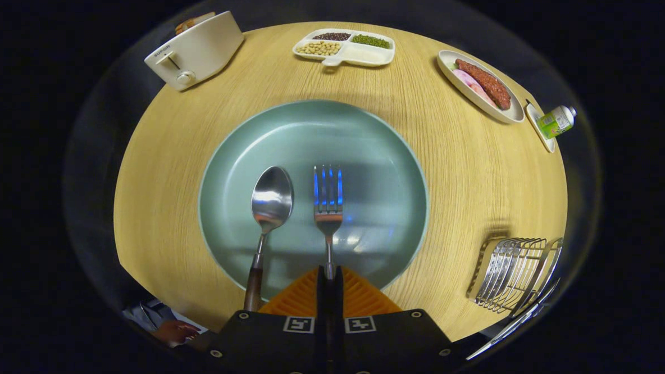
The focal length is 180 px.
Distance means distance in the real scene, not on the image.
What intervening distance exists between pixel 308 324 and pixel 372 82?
29.2 cm

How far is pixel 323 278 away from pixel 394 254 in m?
0.07

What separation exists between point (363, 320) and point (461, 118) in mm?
289

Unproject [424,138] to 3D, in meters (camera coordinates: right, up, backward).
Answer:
(0.110, 0.068, -0.194)

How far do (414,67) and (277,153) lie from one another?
28.1cm

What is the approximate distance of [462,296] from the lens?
147 millimetres

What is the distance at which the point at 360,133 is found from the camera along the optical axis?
0.18 metres

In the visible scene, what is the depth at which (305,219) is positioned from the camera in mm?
170

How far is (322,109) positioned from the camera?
0.557ft

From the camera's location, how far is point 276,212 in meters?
0.17

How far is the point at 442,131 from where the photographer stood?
0.20 m

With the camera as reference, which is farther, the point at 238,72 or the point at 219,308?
the point at 238,72

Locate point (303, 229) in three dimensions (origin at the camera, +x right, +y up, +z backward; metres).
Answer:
(-0.028, -0.046, -0.169)

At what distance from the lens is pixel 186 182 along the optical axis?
0.19m

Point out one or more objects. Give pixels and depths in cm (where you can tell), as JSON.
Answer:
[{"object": "steel spoon", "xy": [270, 201], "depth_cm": 16.9}, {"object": "small green bottle", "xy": [556, 121]}, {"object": "steel fork", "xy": [328, 201], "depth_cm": 16.2}, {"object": "pale green plate", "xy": [371, 153], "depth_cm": 17.7}, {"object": "wire cutlery holder", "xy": [514, 274]}, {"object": "white toaster", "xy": [194, 51]}]

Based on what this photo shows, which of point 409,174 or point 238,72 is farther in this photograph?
point 238,72

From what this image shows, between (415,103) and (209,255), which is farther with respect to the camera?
(415,103)

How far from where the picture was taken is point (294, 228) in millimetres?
169
